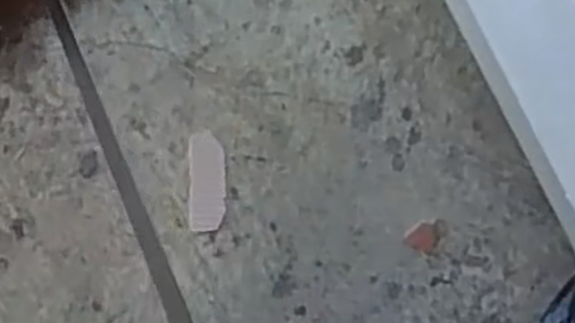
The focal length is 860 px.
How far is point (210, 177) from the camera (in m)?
0.56
